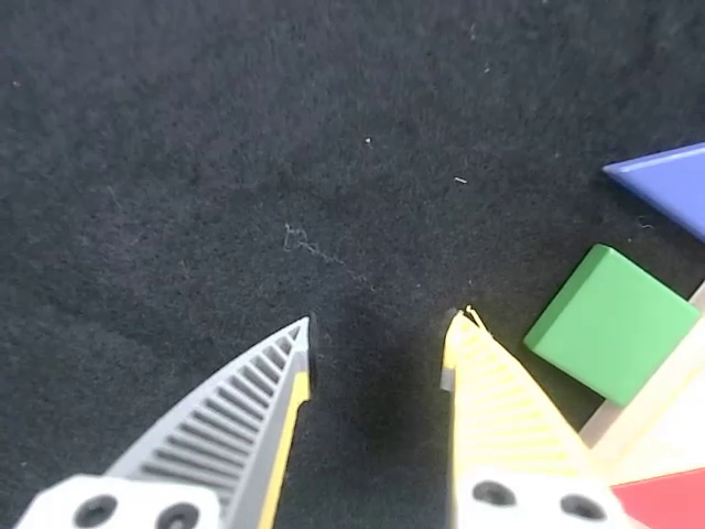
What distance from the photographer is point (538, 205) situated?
14.0cm

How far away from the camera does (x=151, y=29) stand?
5.02 inches

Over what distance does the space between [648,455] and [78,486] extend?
0.152m

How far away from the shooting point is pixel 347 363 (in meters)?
0.151

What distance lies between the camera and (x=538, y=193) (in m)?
0.140

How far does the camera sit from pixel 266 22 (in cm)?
12.8

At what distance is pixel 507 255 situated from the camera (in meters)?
0.144

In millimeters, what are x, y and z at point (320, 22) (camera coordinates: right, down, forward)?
(-5, -60, 128)

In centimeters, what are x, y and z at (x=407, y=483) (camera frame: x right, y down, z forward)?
(2.1, 7.2, 16.1)

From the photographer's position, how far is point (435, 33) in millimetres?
129

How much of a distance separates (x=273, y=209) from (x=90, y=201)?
1.98 inches

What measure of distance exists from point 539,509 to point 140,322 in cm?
11.6

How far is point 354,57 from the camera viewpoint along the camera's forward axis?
5.12 inches

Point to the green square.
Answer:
(610, 320)

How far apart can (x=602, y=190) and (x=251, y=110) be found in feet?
0.323
